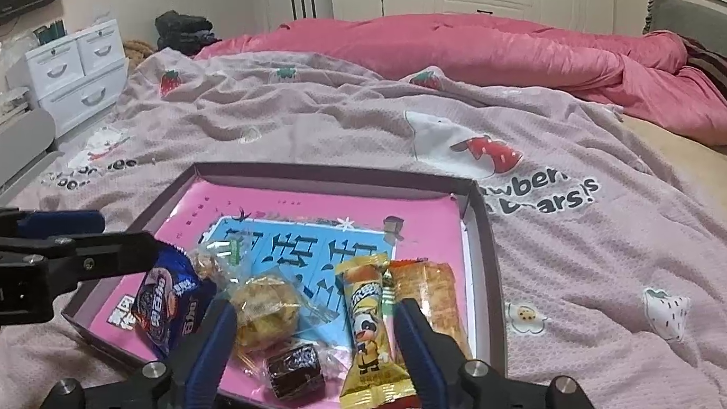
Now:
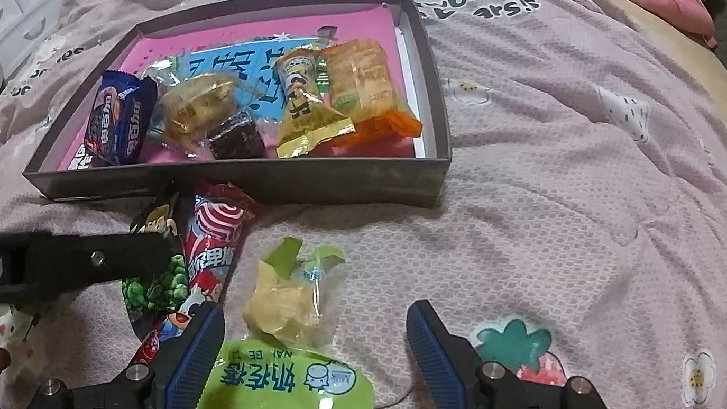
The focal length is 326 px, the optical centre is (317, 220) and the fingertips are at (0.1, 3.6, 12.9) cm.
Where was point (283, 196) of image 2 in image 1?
out of view
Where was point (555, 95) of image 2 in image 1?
[606, 311]
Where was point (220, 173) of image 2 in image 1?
out of view
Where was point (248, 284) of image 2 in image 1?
out of view
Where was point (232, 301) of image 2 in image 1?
out of view
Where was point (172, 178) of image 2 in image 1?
[229, 401]
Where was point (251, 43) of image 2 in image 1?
[314, 226]
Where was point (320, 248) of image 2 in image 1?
out of view
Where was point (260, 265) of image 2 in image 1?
out of view
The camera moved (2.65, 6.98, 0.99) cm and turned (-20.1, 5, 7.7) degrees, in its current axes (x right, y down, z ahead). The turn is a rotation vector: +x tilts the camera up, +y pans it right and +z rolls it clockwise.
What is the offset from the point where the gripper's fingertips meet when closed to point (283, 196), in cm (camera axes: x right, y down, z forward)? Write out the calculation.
Same point in image 1: out of view, so can't triangulate
Estimated depth ≈ 16.7 cm
Right of the camera = (x - centre x) × depth / focal length = (283 - 317) × 16.7 / 326 = -1.7 cm
Down from the camera = (y - centre y) × depth / focal length = (196 - 220) × 16.7 / 326 = -1.2 cm
Offset = (right, down, depth) - fingertips = (-1.7, -1.2, 16.7) - (0.1, 3.6, 12.9) = (-1.8, -4.8, 3.8) cm
Would closing now pinch that exact spot? no
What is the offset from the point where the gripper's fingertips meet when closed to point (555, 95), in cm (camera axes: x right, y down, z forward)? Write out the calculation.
Same point in image 1: (606, 311)
Lens distortion: too large to triangulate
Estimated depth ≈ 18.0 cm
Right of the camera ≈ 17.7 cm
Down from the camera ≈ -9.3 cm
Offset = (right, down, depth) - fingertips = (17.7, -9.3, 18.0) - (0.1, 3.6, 12.9) = (17.6, -12.9, 5.1) cm
Would closing now pinch that exact spot? no
